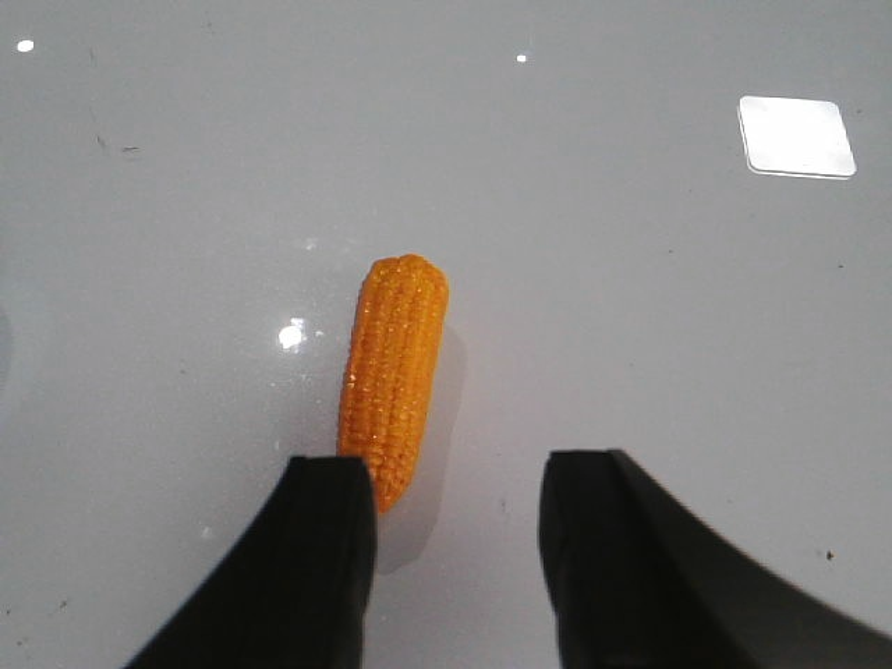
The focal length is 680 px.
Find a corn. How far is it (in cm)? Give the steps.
Pixel: (404, 296)
Endpoints: (346, 374), (431, 389)
Span in pixels = √((431 − 346)² + (389 − 374)²) = 86 px
Physical span ≈ 4.1 cm
Depth = focal length × physical span ÷ span in pixels = 680 × 4.1 ÷ 86 = 32.4 cm
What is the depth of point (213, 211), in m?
0.428
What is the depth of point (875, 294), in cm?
39.9
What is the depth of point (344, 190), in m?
0.438
